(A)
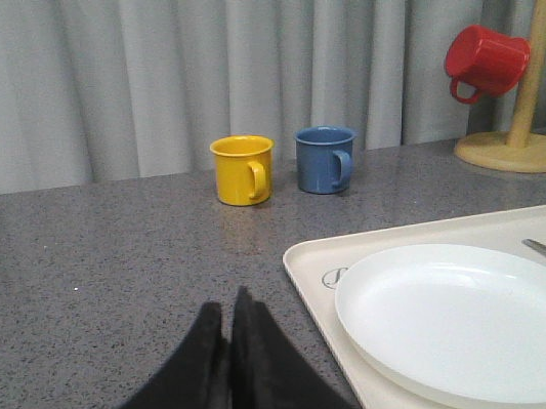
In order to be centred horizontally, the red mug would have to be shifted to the left.
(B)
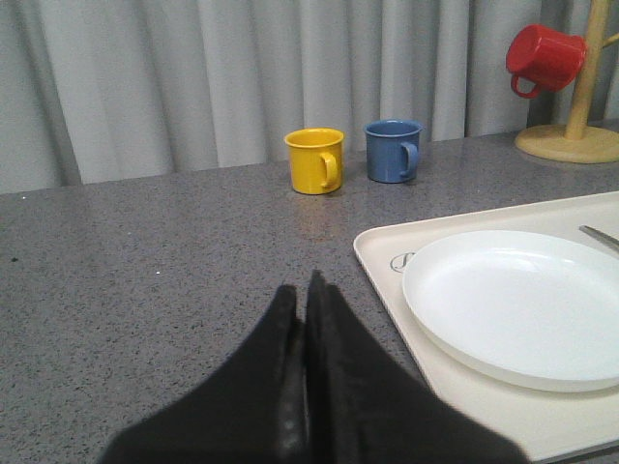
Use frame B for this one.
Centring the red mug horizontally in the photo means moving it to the left.
